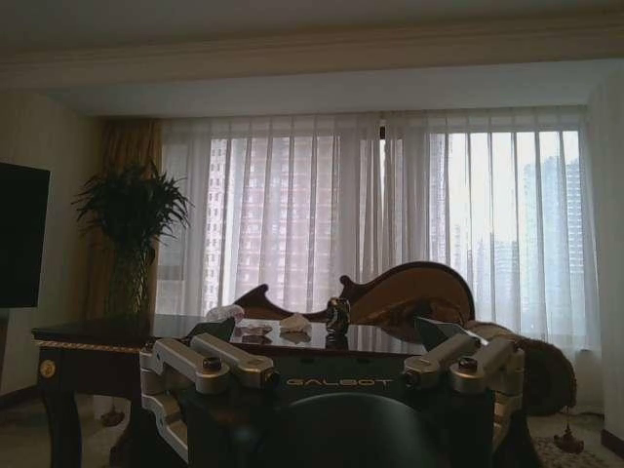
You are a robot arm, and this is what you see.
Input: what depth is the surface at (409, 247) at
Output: 3.09m
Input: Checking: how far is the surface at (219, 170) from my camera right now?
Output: 3.39m
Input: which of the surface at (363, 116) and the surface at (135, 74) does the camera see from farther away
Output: The surface at (363, 116)
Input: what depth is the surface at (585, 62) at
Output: 2.17m
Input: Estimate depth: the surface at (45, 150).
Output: 2.85m
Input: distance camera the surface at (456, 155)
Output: 3.10m
